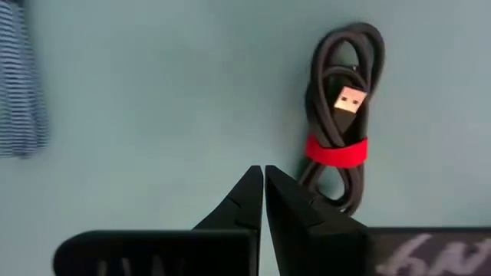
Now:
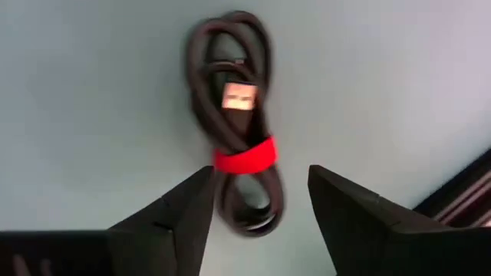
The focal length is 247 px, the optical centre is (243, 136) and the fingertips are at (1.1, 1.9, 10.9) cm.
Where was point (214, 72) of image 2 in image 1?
[332, 74]
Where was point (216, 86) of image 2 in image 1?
[329, 85]
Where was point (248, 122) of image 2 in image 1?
[350, 123]
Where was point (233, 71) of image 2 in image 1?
[348, 76]
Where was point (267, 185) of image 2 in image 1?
[351, 179]
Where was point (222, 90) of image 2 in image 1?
[337, 93]
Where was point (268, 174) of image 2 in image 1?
[355, 170]
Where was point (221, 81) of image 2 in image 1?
[335, 83]
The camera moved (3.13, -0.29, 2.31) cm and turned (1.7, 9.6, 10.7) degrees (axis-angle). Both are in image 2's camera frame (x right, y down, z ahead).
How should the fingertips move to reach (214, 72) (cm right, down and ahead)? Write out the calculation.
Match in image 1: (332, 74)
Lens distortion: small
With the camera's turn undone = (332, 74) rotated by (-1.7, -9.6, -10.7) degrees = (276, 73)
Parallax in x = 276 - 214 = 62 px
Pixels from centre = 276 - 243 = 33 px
Depth = (focal length * move right - pixels from centre * move ahead) / parallax = (247 * 3.13 - 33 * 2.31) / 62 = (773.11 - 76.23) / 62 = 696.88 / 62 = 11.2 cm
Right of the camera = (x - centre x) * depth / focal length = (214 - 243) * 11.2 / 247 = -1.3 cm
Down from the camera = (y - centre y) * depth / focal length = (72 - 136) * 11.2 / 247 = -2.9 cm
Offset = (right, down, depth) - fingertips = (-1.3, -2.9, 11.2) - (1.1, 1.9, 10.9) = (-2.4, -4.8, 0.3) cm
Between the fingers? no
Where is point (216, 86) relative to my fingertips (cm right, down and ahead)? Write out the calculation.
Match in image 1: (329, 85)
Lens distortion: small
With the camera's turn undone = (329, 85) rotated by (-1.7, -9.6, -10.7) degrees = (275, 84)
Parallax in x = 275 - 216 = 59 px
Pixels from centre = 275 - 243 = 32 px
Depth = (focal length * move right - pixels from centre * move ahead) / parallax = (247 * 3.13 - 32 * 2.31) / 59 = (773.11 - 73.92) / 59 = 699.19 / 59 = 11.9 cm
Right of the camera = (x - centre x) * depth / focal length = (216 - 243) * 11.9 / 247 = -1.3 cm
Down from the camera = (y - centre y) * depth / focal length = (86 - 136) * 11.9 / 247 = -2.4 cm
Offset = (right, down, depth) - fingertips = (-1.3, -2.4, 11.9) - (1.1, 1.9, 10.9) = (-2.4, -4.3, 1.0) cm
Between the fingers? no
